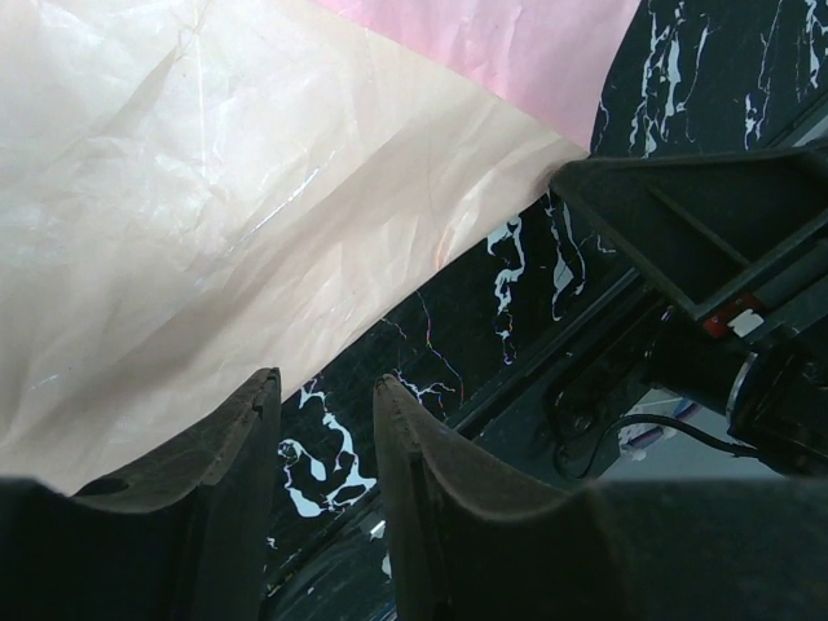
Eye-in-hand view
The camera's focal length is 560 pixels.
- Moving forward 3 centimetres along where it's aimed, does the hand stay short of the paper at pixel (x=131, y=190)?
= Yes.
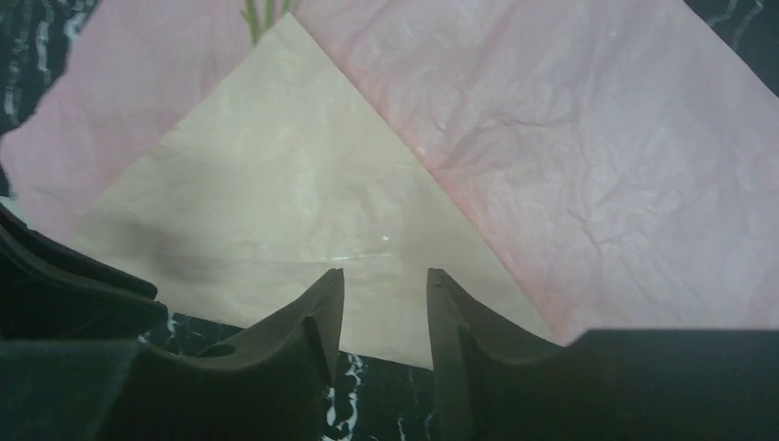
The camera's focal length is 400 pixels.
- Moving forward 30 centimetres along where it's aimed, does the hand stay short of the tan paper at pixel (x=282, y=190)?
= No.
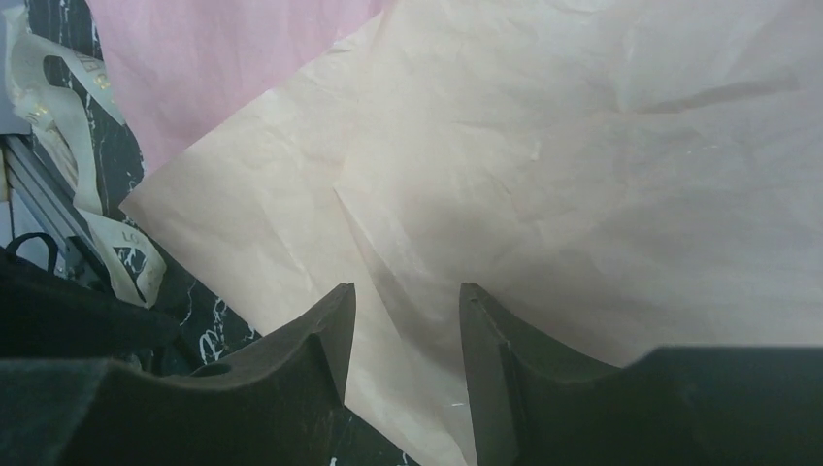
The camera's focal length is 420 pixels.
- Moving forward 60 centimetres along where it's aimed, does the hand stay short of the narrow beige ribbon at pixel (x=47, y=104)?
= No.
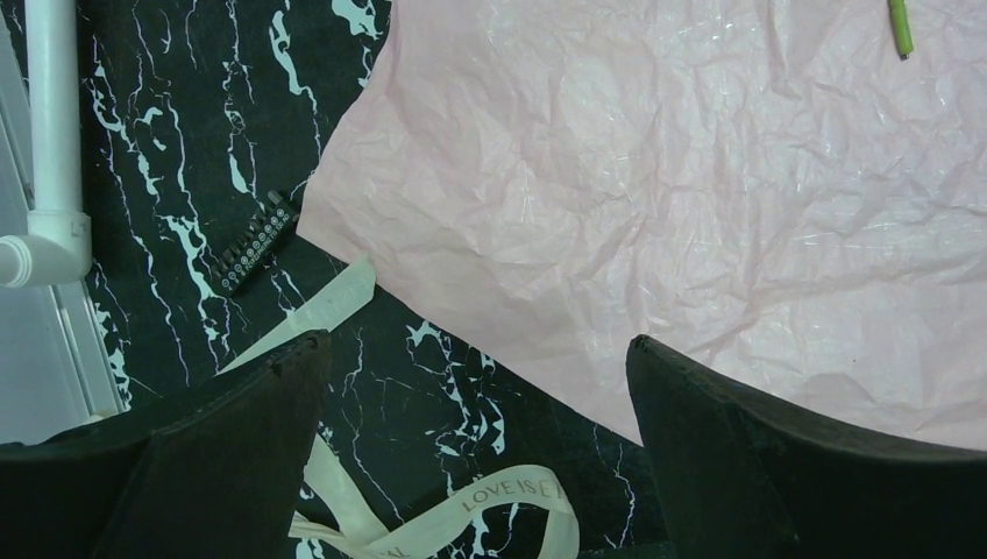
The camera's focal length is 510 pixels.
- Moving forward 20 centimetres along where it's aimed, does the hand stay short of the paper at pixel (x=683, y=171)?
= No.
